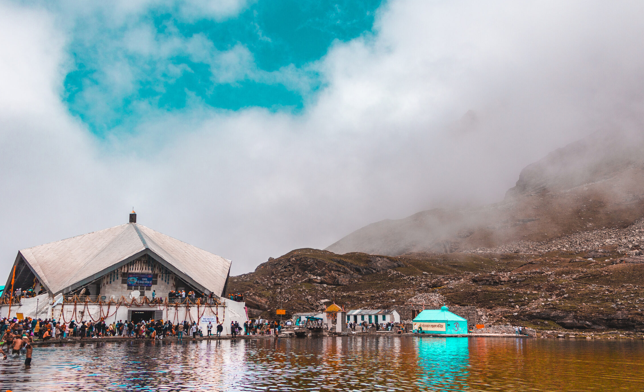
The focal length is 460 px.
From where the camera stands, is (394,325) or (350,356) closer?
(350,356)

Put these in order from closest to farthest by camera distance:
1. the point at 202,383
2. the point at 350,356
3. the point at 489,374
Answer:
1. the point at 202,383
2. the point at 489,374
3. the point at 350,356

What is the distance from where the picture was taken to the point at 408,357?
86.5ft

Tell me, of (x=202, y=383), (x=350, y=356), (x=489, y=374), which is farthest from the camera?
(x=350, y=356)

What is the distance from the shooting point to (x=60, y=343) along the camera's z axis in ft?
116

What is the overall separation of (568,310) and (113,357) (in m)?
73.9

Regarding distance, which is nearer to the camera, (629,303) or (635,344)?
(635,344)

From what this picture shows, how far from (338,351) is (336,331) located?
30.2 meters

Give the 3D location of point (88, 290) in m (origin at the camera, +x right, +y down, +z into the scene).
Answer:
(-24.42, 9.96, 48.25)

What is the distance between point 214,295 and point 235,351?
21762mm

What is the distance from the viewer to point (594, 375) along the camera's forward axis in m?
19.1

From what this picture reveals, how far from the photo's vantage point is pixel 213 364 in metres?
21.5

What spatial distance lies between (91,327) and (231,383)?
1271 inches

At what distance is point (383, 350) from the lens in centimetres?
3216

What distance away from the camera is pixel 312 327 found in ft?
203

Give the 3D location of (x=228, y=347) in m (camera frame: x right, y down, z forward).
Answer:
(-6.85, 11.12, 33.74)

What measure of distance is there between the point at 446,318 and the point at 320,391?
54547 mm

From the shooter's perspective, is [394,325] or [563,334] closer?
[563,334]

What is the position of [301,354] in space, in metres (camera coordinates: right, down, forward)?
(-1.25, 9.54, 27.46)

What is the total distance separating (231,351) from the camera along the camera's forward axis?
29598 mm

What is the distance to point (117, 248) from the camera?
175 feet

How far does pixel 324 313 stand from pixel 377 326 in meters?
10.7

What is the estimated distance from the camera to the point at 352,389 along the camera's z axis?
14390 mm
